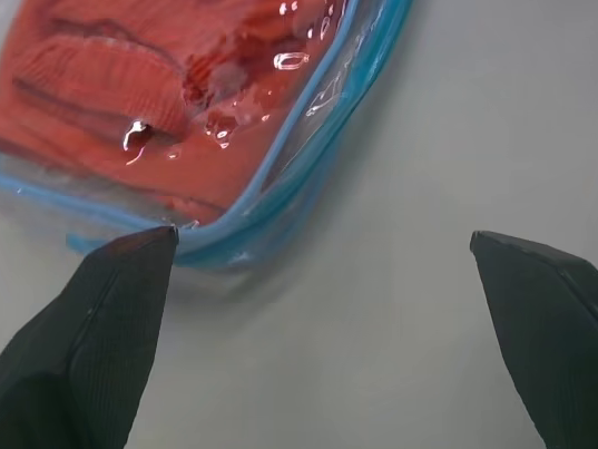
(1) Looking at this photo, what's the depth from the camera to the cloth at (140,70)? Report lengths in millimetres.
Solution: Looks like 171 mm.
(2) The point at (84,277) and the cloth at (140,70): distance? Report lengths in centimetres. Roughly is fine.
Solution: Around 13 cm.
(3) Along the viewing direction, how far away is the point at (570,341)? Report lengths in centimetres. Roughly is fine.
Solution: Close to 7 cm.
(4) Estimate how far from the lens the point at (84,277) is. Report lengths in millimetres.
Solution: It's 69 mm away.
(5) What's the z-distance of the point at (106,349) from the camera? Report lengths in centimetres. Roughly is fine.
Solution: About 6 cm.
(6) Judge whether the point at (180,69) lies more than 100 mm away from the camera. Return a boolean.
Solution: True
